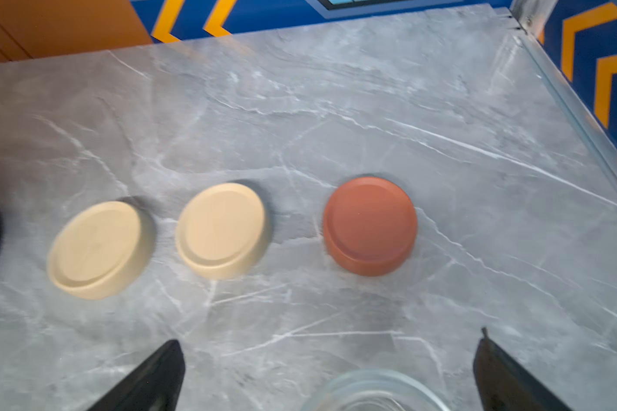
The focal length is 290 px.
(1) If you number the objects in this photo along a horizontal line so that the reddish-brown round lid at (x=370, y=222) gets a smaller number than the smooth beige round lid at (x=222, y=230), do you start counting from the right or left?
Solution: right
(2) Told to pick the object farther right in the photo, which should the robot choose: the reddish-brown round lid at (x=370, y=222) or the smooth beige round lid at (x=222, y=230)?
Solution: the reddish-brown round lid
